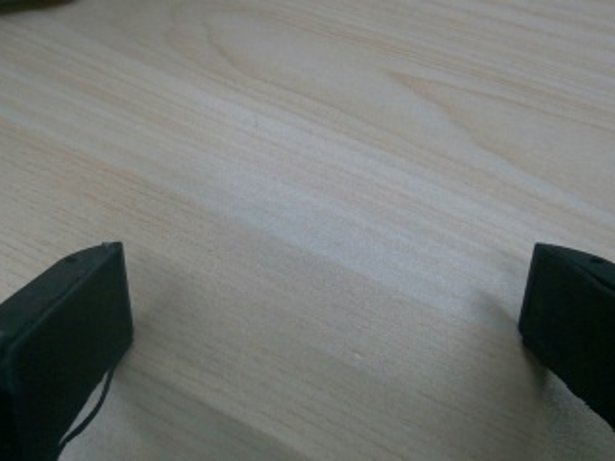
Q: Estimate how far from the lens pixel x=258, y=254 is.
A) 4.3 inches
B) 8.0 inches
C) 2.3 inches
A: A)
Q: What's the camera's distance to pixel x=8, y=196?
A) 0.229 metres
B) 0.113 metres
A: B)
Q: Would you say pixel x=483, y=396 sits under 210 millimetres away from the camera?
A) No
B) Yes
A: B)
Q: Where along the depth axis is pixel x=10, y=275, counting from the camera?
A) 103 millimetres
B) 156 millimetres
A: A)
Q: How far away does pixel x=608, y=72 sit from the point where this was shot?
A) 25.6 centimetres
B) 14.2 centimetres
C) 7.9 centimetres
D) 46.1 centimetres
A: B)
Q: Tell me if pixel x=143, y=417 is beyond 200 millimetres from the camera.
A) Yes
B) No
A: B)
